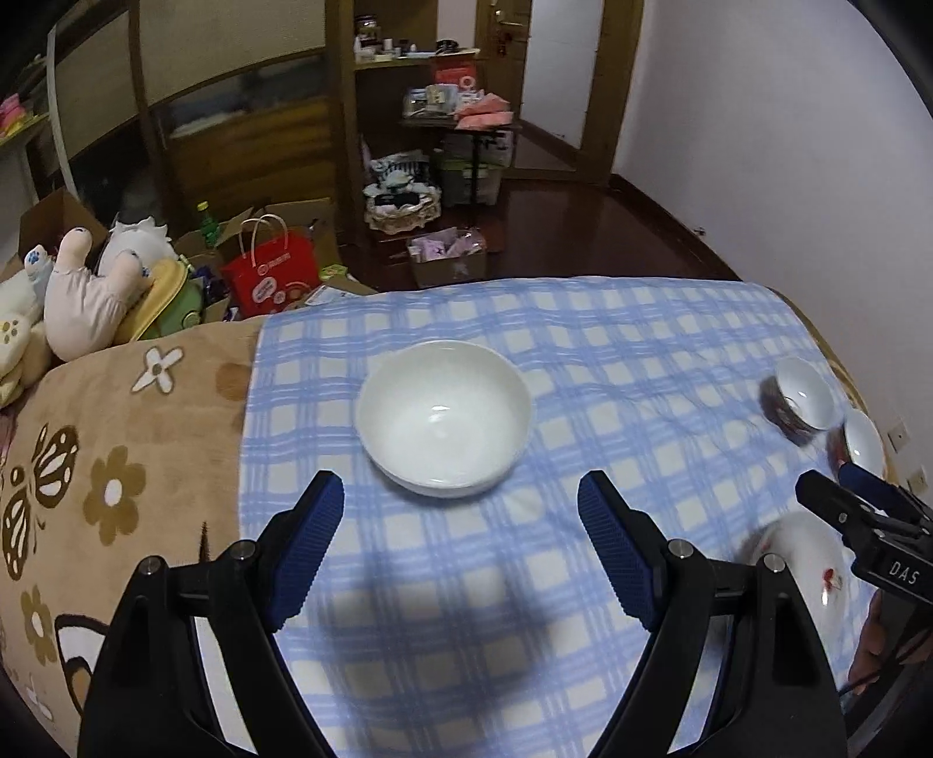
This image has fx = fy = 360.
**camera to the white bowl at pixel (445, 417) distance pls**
Around 12.5 inches.

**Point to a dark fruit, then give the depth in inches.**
I can't answer that: there isn't a dark fruit in the photo.

